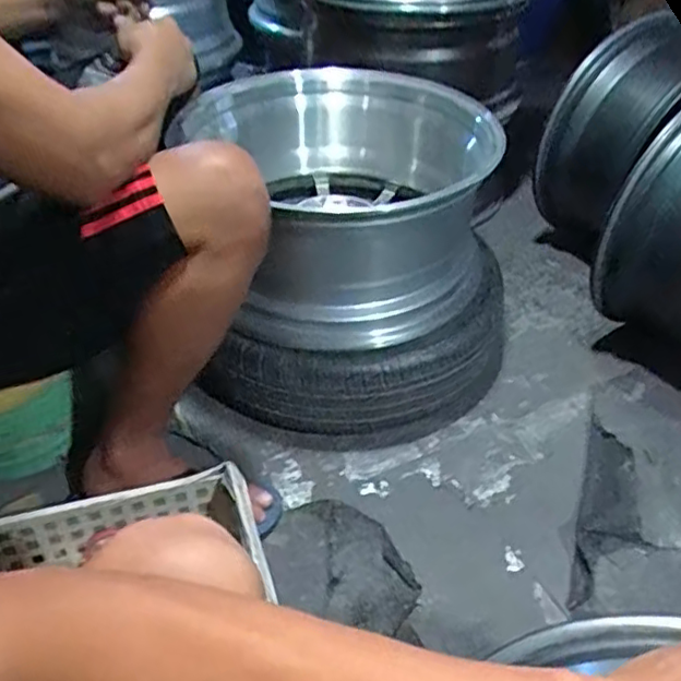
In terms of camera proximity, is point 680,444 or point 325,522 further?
point 680,444

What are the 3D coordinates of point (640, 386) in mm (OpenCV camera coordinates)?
(488, 76, 1100)

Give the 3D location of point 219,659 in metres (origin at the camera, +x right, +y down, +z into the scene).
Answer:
(-0.046, 0.122, 0.258)

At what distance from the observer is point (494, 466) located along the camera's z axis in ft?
3.201

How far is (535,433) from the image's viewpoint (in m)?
1.025

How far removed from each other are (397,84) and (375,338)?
405 mm

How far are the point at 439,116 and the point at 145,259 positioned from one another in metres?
0.490

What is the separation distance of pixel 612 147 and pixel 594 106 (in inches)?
3.45

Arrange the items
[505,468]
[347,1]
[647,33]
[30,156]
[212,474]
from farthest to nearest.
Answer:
1. [347,1]
2. [647,33]
3. [505,468]
4. [212,474]
5. [30,156]

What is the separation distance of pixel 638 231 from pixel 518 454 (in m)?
0.370

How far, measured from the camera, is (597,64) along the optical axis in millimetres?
1119

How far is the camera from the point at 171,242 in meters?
0.756

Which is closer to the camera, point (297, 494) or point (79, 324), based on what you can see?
point (79, 324)

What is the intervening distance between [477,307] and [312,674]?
826 mm

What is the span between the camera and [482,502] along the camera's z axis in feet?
3.042

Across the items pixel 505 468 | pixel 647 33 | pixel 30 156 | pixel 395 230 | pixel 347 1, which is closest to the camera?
pixel 30 156

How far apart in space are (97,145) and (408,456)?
0.602 meters

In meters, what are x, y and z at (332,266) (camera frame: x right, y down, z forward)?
(-0.011, -0.096, 0.881)

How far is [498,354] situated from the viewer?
113.6 cm

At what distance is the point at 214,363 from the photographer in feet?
3.272

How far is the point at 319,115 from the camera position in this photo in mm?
1071

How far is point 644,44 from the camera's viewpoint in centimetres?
109.0
